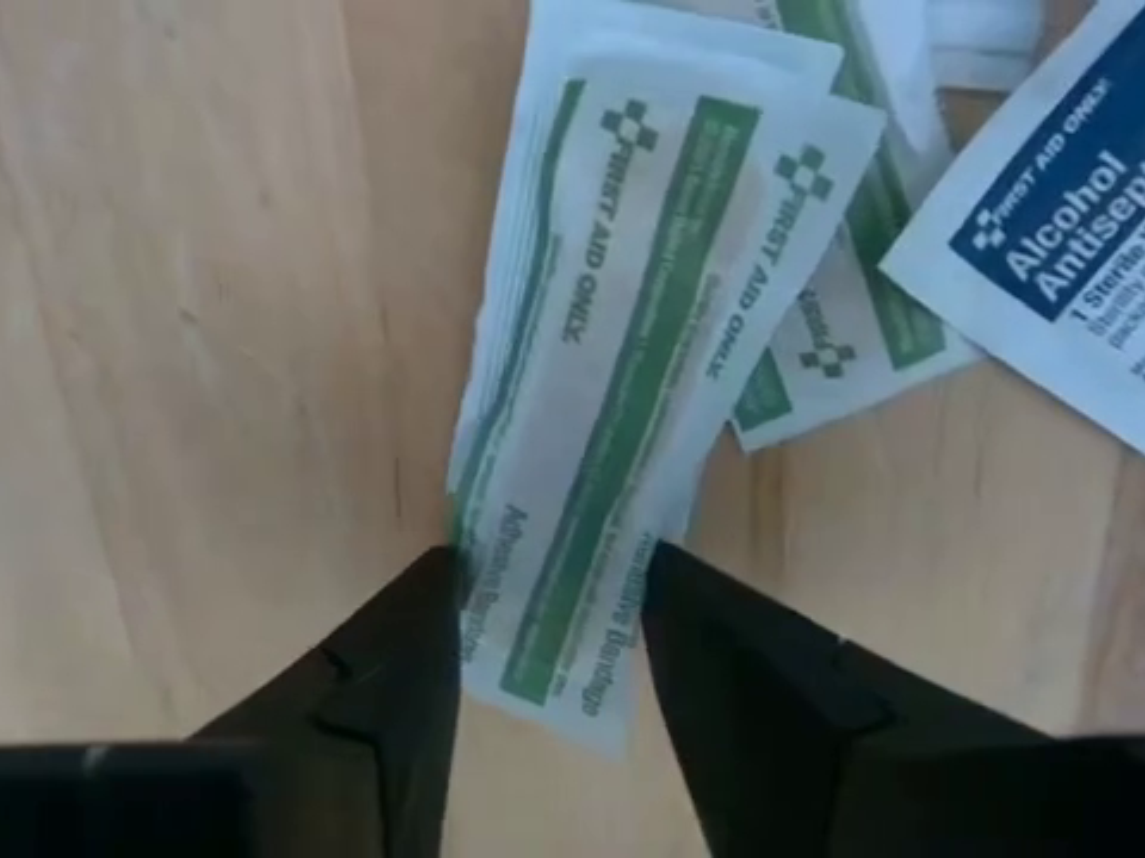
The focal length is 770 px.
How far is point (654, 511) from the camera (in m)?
0.104
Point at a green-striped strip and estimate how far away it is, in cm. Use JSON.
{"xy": [723, 122], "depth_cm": 8.7}
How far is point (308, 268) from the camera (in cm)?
9.8
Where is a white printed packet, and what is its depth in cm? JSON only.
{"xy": [1065, 249], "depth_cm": 8.9}
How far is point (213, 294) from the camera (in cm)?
10.0
